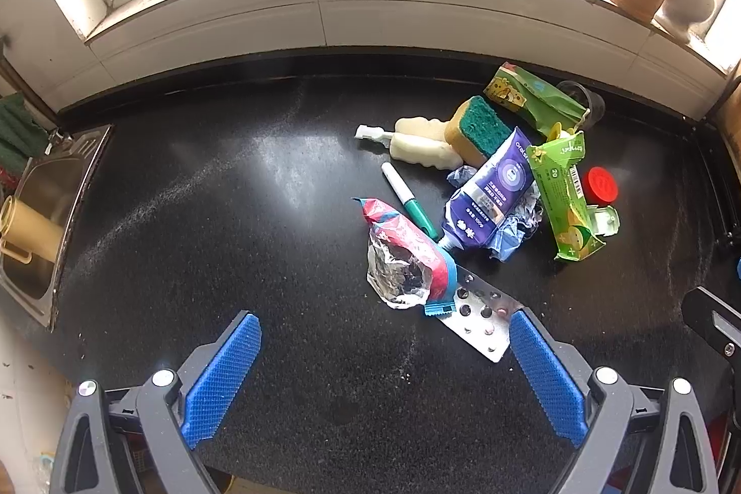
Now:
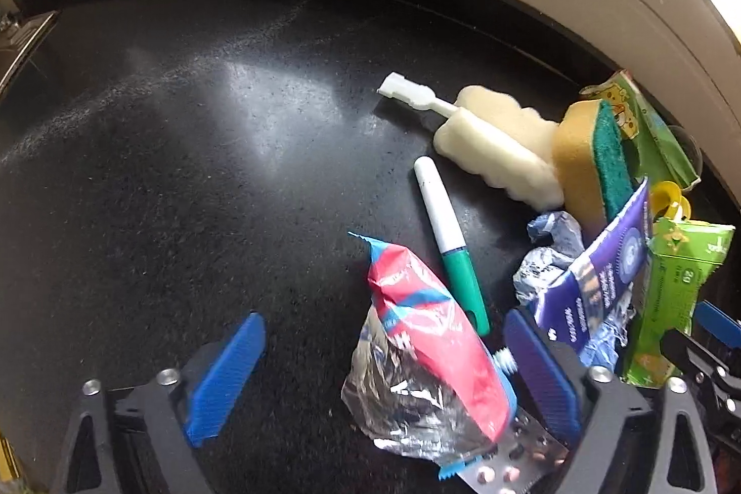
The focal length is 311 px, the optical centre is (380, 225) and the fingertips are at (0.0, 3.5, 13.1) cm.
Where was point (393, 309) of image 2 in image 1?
[376, 224]
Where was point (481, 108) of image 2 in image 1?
[406, 129]
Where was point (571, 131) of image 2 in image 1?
[452, 123]
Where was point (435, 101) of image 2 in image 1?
[384, 133]
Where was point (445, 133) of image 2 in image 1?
[391, 148]
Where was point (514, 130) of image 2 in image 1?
[426, 133]
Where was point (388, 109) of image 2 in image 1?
[365, 145]
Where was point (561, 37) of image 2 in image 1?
[458, 60]
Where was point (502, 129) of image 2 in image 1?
[419, 135]
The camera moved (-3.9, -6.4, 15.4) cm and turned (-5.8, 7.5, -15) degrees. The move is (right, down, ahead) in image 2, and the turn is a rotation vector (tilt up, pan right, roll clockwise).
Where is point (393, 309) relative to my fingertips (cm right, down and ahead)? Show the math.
In image 1: (376, 224)
Lens distortion: small
Without the rotation = (376, 224) rotated by (5.8, -7.5, 15) degrees = (340, 186)
Parallax in y = 186 - 309 = -123 px
Pixels from centre = 186 - 225 = -39 px
Depth = (focal length * move down - pixels from centre * move ahead) / parallax = (311 * (-6.4) - (-39) * 15.4) / (-123) = (-1990.4 - (-600.6)) / (-123) = -1389.8 / (-123) = 11.3 cm
Right of the camera = (x - centre x) * depth / focal length = (393 - 380) * 11.3 / 311 = 0.5 cm
Down from the camera = (y - centre y) * depth / focal length = (309 - 225) * 11.3 / 311 = 3.1 cm
Offset = (right, down, depth) - fingertips = (0.5, 3.1, 11.3) - (0.0, 3.5, 13.1) = (0.5, -0.4, -1.8) cm
Between the fingers? yes
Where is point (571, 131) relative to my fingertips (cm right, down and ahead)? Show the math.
In image 1: (452, 123)
Lens distortion: too large to triangulate
Depth by eye ≈ 13.6 cm
Right of the camera ≈ 10.1 cm
Down from the camera ≈ -4.9 cm
Offset = (right, down, depth) - fingertips = (10.1, -4.9, 13.6) - (0.0, 3.5, 13.1) = (10.1, -8.4, 0.5) cm
Between the fingers? no
